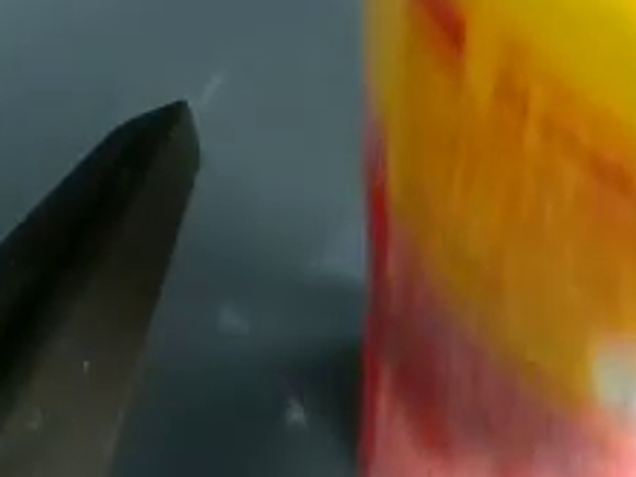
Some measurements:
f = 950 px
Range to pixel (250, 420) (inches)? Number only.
9.1
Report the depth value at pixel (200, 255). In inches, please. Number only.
9.7
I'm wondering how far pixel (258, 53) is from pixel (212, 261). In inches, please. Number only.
2.5
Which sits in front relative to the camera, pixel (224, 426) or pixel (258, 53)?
pixel (224, 426)
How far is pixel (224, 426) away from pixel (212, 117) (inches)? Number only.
3.3
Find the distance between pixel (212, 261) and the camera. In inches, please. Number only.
9.7
